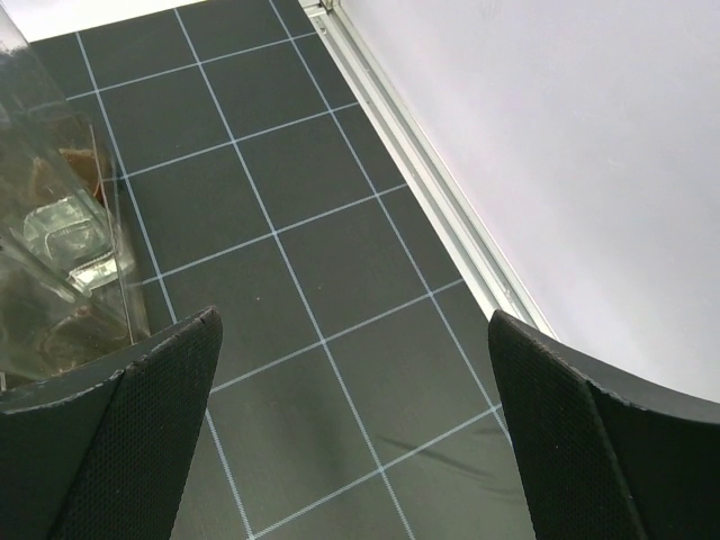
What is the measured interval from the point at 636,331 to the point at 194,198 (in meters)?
0.386

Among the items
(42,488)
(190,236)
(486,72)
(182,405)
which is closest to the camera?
(42,488)

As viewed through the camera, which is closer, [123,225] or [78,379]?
[78,379]

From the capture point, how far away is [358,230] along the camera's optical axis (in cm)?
40.7

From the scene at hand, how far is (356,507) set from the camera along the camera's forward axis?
322mm

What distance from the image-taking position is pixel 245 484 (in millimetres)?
321

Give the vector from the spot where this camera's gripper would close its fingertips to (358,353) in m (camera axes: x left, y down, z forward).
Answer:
(0.000, 0.052, 0.215)

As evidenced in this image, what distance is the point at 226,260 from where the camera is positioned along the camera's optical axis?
38.2 cm

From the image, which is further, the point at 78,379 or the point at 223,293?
the point at 223,293

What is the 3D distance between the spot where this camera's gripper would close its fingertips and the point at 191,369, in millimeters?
53

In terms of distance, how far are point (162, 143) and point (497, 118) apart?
0.311m

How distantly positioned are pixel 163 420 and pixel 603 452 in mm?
96

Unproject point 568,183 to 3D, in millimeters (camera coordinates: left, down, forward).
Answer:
(-158, -65, 334)

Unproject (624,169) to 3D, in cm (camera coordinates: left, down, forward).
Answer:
(-17.3, -6.6, 28.7)

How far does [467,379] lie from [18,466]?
339 mm

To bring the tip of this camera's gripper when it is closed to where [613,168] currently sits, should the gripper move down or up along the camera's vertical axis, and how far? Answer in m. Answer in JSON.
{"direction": "up", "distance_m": 0.086}

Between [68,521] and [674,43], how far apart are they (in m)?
0.312

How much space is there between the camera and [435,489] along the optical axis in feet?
1.090

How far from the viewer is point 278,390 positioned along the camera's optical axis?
1.138 ft

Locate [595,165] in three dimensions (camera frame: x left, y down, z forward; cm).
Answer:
(-16.4, -7.2, 30.6)

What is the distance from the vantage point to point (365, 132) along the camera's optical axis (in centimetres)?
44.8

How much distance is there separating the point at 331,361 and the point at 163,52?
37.1 cm

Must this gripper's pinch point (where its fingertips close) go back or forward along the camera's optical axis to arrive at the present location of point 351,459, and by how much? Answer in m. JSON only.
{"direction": "forward", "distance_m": 0.185}

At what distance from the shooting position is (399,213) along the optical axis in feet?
1.370

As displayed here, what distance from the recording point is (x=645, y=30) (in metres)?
0.241

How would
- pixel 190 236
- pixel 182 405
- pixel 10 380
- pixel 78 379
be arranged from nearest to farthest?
pixel 78 379 → pixel 182 405 → pixel 10 380 → pixel 190 236

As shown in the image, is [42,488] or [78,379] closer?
[42,488]
